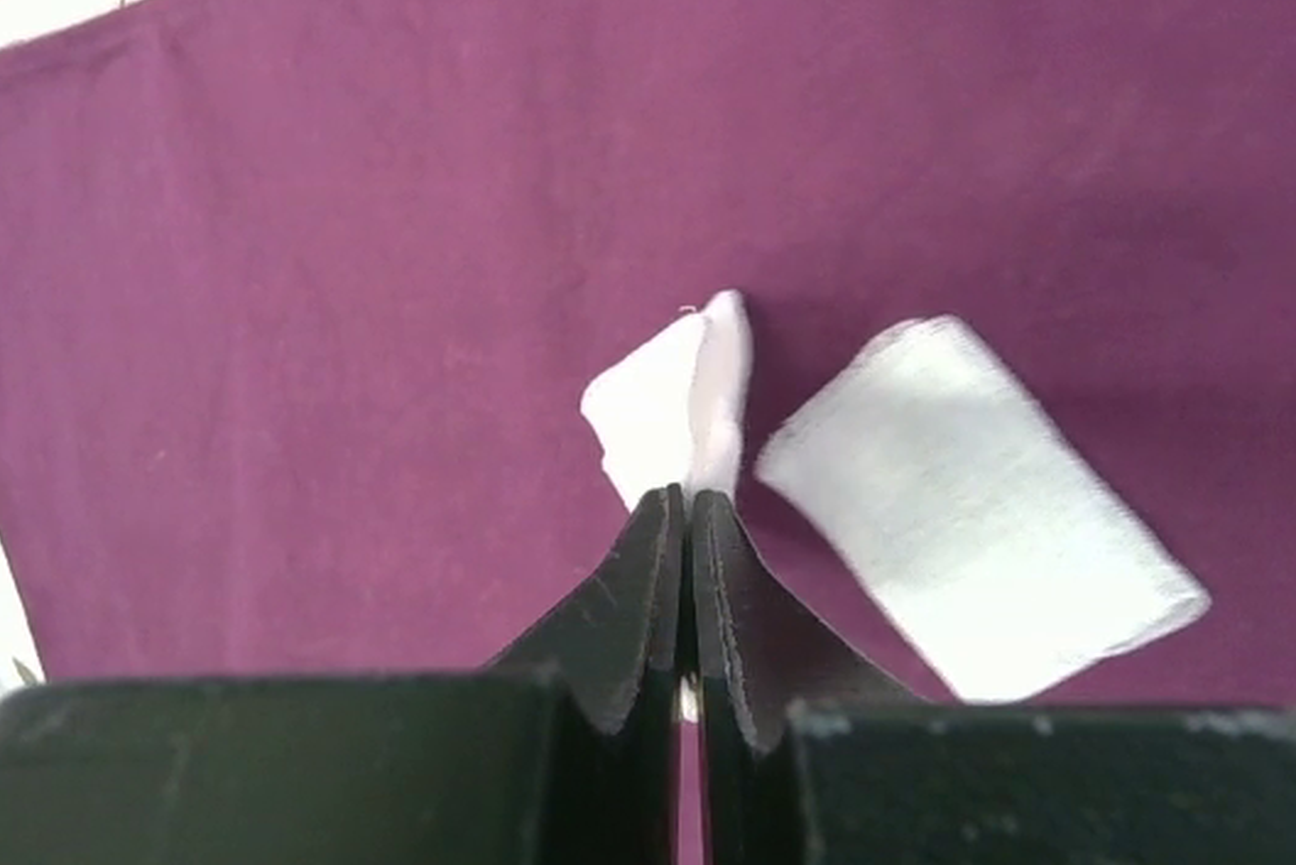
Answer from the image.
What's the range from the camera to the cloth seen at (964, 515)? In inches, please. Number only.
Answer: 6.9
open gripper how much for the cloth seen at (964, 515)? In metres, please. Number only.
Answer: 0.068
